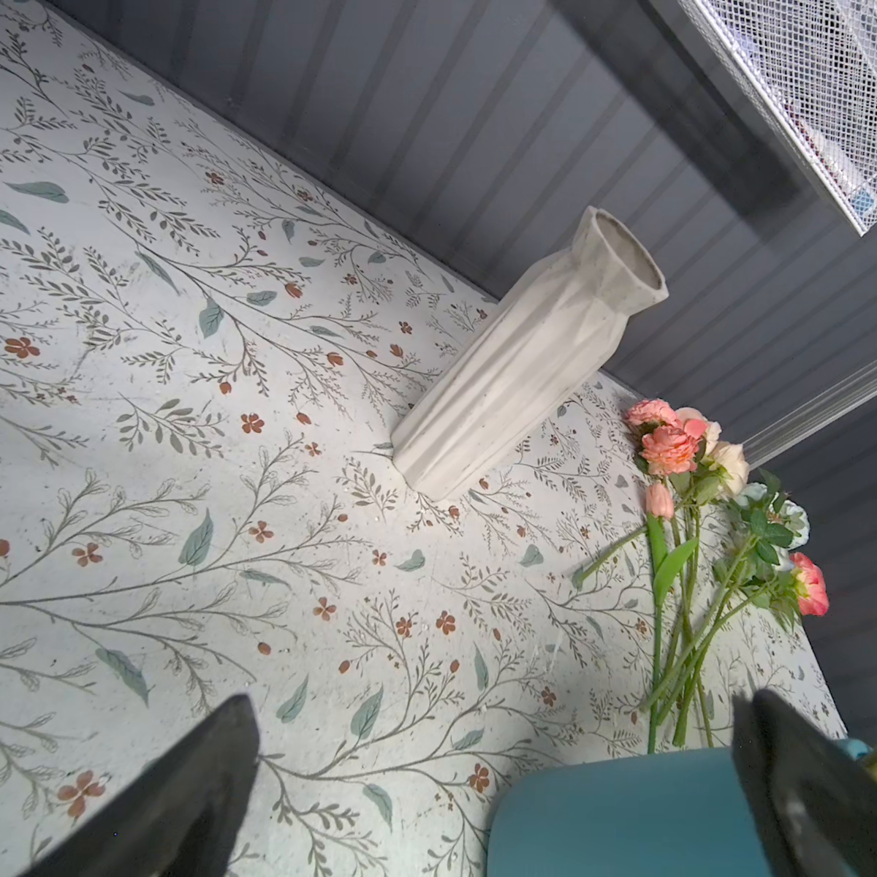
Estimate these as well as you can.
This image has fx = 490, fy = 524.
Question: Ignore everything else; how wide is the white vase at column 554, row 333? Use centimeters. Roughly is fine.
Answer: 7 centimeters.

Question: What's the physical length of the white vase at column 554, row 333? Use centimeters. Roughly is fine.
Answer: 24 centimeters.

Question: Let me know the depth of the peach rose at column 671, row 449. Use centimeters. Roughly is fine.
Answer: 66 centimeters.

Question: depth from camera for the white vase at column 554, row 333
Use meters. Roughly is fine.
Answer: 0.31 meters.

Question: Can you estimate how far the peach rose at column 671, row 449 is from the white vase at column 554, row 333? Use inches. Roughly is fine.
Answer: 16 inches.

